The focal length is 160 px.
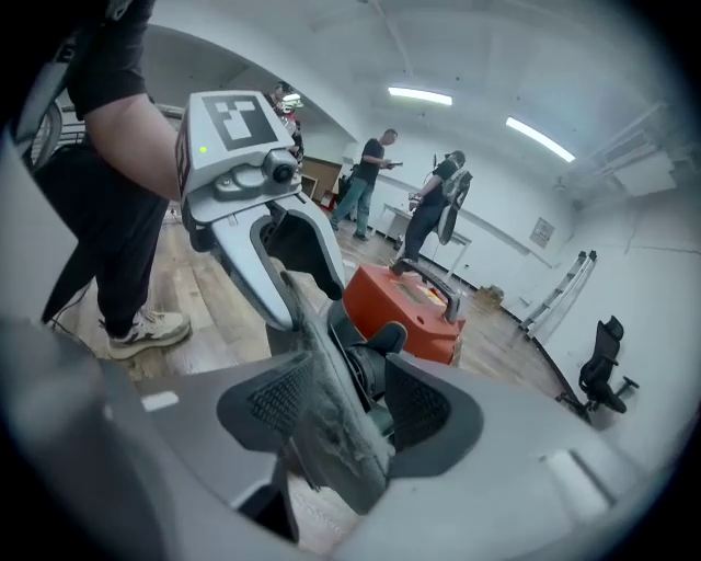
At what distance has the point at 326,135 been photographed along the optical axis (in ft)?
13.440

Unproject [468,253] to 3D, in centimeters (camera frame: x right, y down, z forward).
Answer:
(268.5, -47.9, 334.1)

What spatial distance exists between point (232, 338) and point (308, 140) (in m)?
5.975

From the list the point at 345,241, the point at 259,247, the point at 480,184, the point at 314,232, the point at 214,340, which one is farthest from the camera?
the point at 480,184

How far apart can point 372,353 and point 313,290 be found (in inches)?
31.64

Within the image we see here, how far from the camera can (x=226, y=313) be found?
539 millimetres

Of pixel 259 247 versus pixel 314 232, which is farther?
pixel 314 232

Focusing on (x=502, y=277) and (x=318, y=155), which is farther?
(x=318, y=155)

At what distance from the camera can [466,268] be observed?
3424mm

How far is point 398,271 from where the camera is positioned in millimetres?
316

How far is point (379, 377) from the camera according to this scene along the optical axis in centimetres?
15.4

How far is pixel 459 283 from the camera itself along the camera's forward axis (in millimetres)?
3270

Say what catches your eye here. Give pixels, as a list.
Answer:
- bag (328, 422)

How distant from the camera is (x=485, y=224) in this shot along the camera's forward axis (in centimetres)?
301.1

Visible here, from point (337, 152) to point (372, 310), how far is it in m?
5.346

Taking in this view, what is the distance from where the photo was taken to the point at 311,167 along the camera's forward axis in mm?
4643

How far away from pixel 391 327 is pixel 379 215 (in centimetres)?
433.2

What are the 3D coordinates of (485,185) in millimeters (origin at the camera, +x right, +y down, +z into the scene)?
(2949, -1950, 2791)
